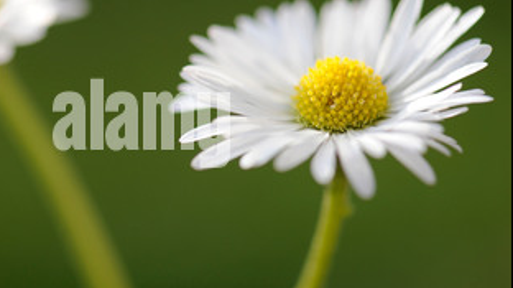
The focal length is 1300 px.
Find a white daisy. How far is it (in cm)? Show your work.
Position in the image: (334, 86)
Opposite edges: (173, 106), (485, 63)
Size in the image = sqrt((485 - 173)**2 + (106 - 63)**2) = 315 px
Real size ~ 2.3 cm
Depth = focal length * real size / size in the image = 1300 * 2.3 / 315 = 9.5 cm
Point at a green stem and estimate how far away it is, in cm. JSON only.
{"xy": [79, 231], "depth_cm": 11.0}
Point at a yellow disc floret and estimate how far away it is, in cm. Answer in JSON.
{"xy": [341, 96], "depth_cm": 9.3}
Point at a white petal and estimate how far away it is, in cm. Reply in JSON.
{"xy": [400, 28], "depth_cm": 9.6}
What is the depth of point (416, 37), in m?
0.095
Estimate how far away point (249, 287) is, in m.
0.141
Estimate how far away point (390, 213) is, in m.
0.148
